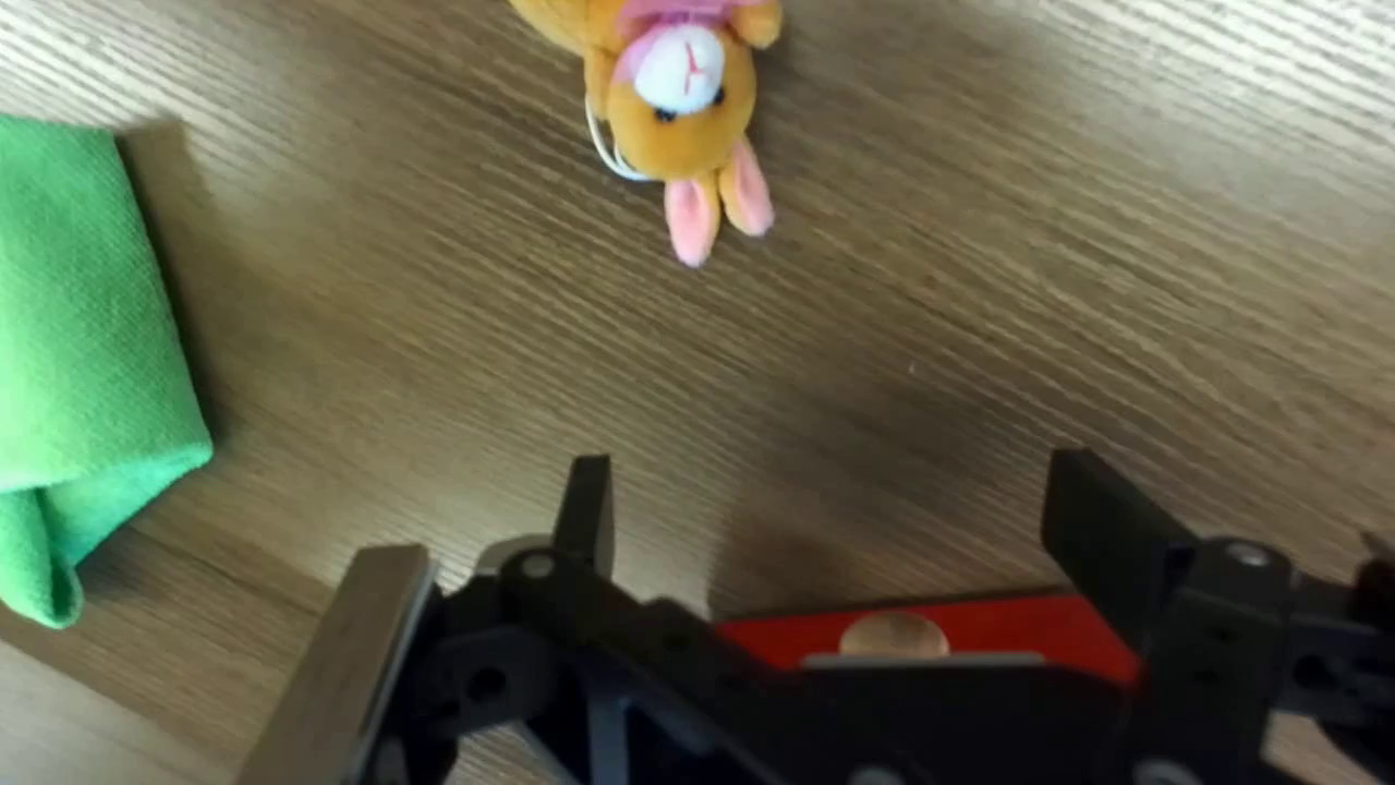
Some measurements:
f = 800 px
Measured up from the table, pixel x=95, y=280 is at two centimetres.
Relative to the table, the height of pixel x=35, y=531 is three centimetres.
